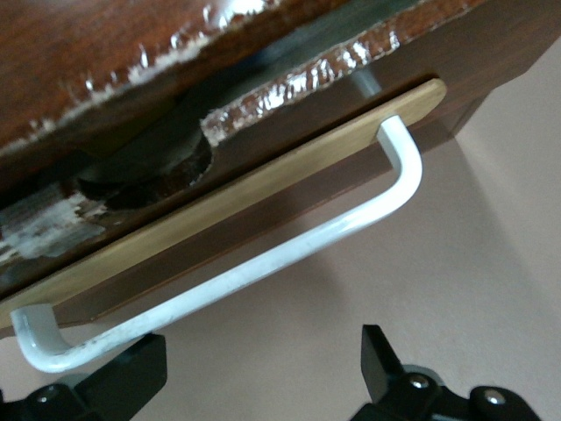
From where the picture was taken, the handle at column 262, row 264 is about 4.9 inches away.
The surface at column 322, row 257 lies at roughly 10.8 inches from the camera.
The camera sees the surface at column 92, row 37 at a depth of 3.2 inches.
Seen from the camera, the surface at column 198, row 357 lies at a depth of 10.7 inches.
